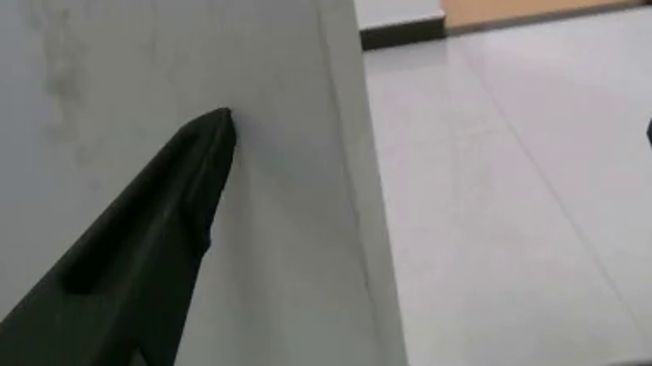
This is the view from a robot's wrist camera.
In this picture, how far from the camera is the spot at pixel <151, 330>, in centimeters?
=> Somewhere near 9.1cm.
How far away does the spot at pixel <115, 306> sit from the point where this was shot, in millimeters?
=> Its depth is about 82mm.
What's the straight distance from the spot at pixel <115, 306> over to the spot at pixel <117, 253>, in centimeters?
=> Straight line: 1.4cm.
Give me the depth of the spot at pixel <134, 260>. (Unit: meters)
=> Around 0.090m.
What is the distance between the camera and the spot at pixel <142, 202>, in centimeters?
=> 10.4cm, roughly.
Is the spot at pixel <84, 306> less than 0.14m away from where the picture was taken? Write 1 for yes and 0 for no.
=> 1
